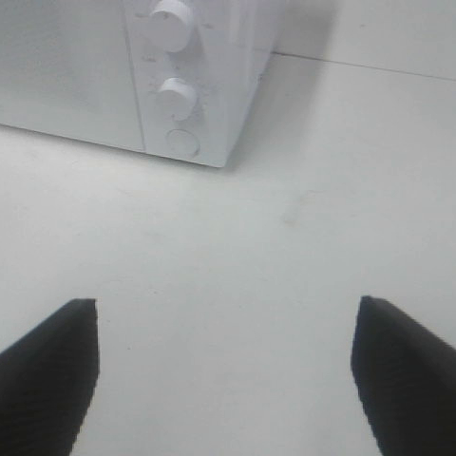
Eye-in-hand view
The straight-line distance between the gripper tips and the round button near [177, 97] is 0.334 meters.
